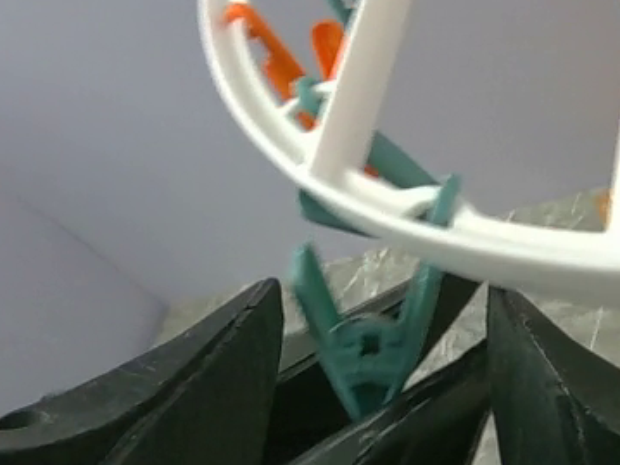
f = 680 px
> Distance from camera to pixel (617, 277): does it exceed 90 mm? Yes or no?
Yes
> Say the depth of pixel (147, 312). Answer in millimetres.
About 1155 mm
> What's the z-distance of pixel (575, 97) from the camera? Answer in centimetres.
About 62.0 cm
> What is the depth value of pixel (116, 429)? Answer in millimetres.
About 76 mm
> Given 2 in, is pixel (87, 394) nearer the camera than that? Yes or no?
No
